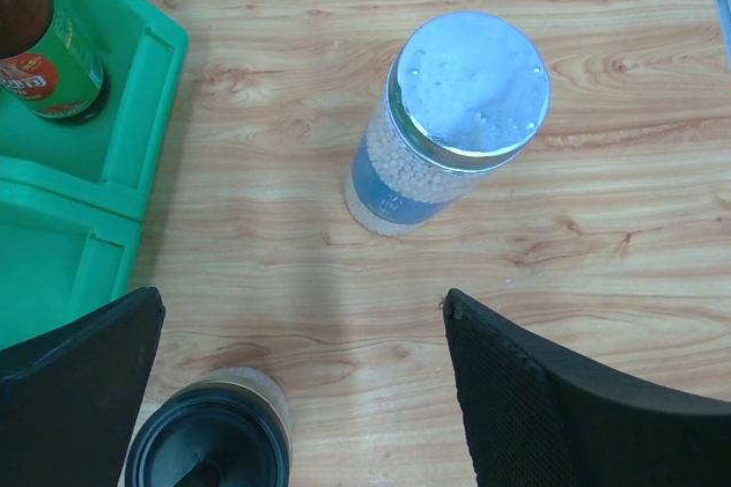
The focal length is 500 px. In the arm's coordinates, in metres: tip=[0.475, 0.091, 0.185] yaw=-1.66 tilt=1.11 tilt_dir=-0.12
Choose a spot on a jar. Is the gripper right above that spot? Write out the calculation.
Jar: pixel (459, 113)
Spot straight below the gripper: (294, 329)
Offset right in the image: about 0.056 m
Offset up in the image: about 0.066 m
Image right, in the arm's axes = (cos(yaw), sin(yaw)) = (cos(-1.66), sin(-1.66)) = (-0.089, -0.996)
Image up, in the arm's axes = (-sin(yaw), cos(yaw)) = (0.996, -0.089)
Move = offset right * image right + offset up * image up = 0.056 * (-0.089, -0.996) + 0.066 * (0.996, -0.089) = (0.061, -0.062) m
New position = tip + move = (0.475, 0.091) + (0.061, -0.062) = (0.536, 0.029) m
Distance to move = sqrt(0.061^2 + (-0.062)^2) = 0.087 m
Lined up (within 0.02 m)? 0.087 >= 0.02, so no
